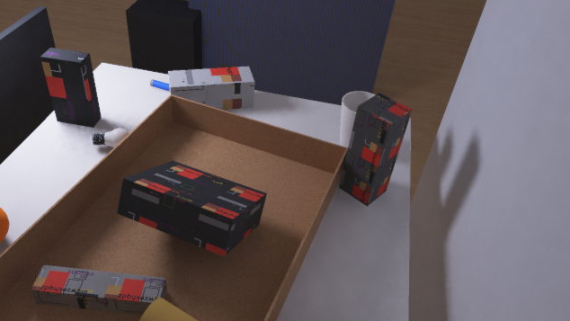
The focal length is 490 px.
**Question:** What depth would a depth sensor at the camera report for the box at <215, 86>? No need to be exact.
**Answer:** 110 centimeters

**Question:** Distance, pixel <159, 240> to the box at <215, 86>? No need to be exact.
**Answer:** 41 centimeters

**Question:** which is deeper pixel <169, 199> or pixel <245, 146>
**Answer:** pixel <245, 146>

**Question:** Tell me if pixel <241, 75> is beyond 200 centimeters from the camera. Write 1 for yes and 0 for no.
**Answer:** 0

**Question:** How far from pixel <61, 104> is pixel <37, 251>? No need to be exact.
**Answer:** 38 centimeters

